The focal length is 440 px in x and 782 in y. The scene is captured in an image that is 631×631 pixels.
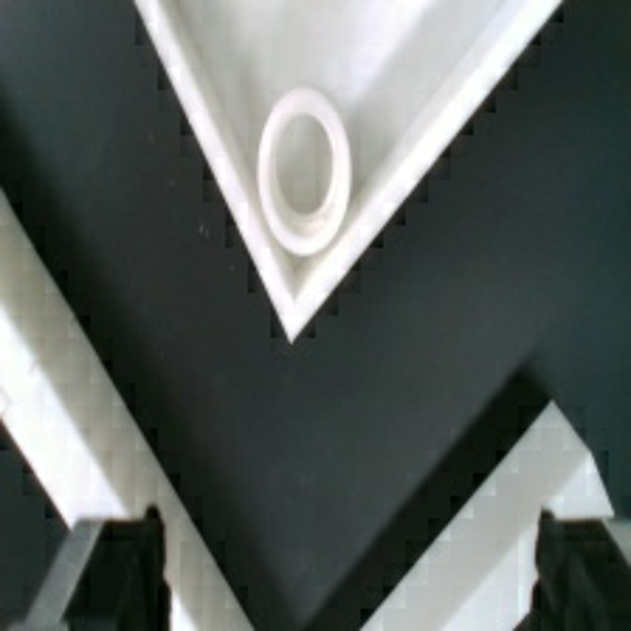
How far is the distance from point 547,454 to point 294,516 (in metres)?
0.110

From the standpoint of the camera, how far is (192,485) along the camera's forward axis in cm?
19.9

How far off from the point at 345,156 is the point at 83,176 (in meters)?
0.104

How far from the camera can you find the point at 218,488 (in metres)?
0.200

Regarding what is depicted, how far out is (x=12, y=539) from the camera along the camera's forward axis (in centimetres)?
20.3

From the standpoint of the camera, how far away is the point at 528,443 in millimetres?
194

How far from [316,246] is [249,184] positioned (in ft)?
0.094

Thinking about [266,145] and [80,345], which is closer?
[266,145]

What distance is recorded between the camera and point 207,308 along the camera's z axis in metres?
0.186

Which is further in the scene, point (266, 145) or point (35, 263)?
point (35, 263)

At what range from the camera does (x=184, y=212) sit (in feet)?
0.587

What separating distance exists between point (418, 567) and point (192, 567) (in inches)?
3.95

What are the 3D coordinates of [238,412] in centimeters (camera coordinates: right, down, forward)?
(-3.6, 2.5, 19.4)

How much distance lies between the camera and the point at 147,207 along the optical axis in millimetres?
178

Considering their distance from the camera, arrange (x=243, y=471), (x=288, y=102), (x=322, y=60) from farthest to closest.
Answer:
1. (x=243, y=471)
2. (x=322, y=60)
3. (x=288, y=102)

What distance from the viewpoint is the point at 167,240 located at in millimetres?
180

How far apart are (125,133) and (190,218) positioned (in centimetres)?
3.0

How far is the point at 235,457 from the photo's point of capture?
0.649ft

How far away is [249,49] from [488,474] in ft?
0.484

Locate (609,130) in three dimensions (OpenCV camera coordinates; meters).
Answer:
(0.118, -0.041, 0.181)

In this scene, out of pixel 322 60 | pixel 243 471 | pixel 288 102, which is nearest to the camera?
pixel 288 102

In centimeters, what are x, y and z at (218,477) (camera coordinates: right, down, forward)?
(-4.5, 4.2, 19.9)
